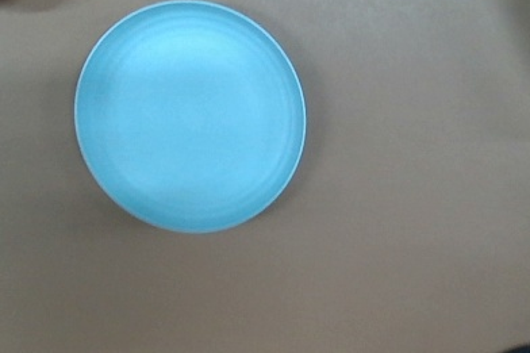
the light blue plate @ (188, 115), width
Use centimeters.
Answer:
20.0 cm
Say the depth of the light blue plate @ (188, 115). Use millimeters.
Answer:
466 mm
